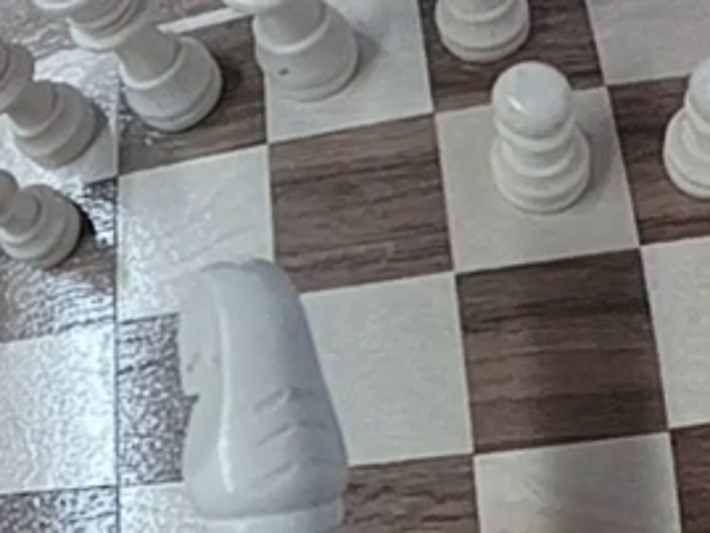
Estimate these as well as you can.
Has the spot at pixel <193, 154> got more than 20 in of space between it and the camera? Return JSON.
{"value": false}
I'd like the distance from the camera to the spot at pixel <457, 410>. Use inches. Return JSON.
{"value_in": 5.5}
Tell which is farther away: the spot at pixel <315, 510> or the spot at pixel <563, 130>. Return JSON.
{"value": "spot at pixel <563, 130>"}
